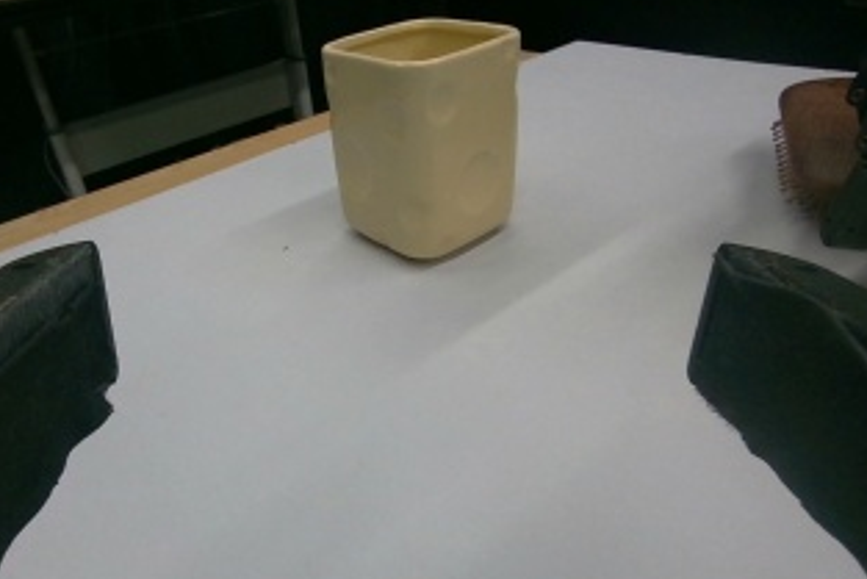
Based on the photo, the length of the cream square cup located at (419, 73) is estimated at 5.5 in.
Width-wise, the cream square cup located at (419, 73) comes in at 3.8 in.
